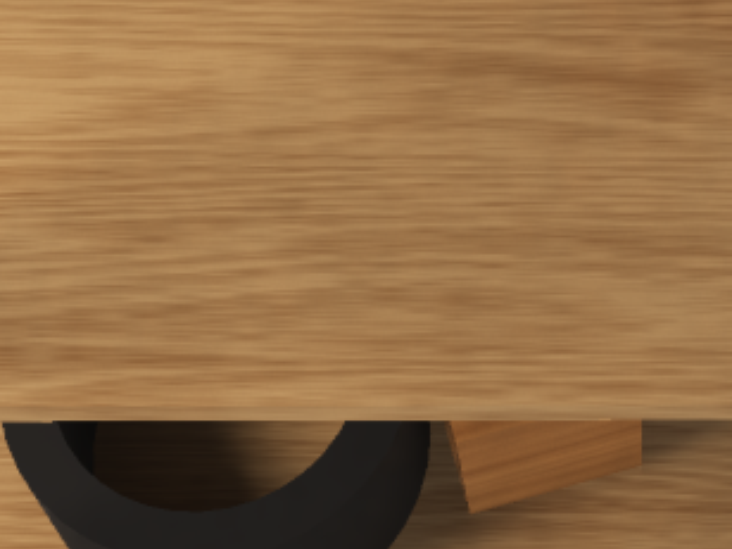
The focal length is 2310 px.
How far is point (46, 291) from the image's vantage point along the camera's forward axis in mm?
433

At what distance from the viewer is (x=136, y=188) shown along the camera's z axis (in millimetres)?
441

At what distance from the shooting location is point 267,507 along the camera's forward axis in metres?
0.553

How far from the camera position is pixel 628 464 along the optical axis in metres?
0.595

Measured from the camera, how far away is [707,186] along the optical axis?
1.404 ft

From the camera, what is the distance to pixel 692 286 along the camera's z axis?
1.375 ft
